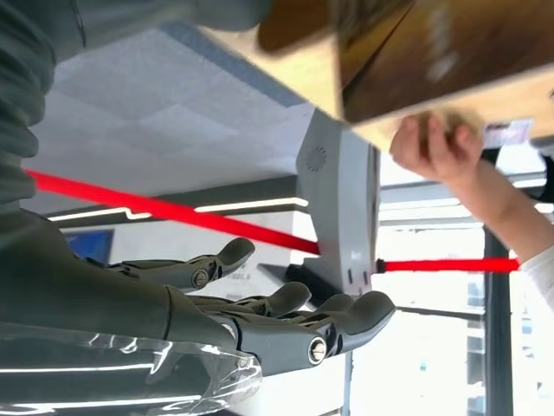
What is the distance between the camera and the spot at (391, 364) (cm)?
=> Estimated at 335 centimetres.
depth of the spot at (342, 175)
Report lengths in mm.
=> Maybe 1284 millimetres.
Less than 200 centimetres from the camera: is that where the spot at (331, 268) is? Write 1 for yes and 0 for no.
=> 1
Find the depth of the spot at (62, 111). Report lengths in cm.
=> Estimated at 239 centimetres.
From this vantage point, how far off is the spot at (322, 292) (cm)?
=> It's 117 centimetres away.
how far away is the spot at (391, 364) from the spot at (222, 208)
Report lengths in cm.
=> I'd say 220 centimetres.
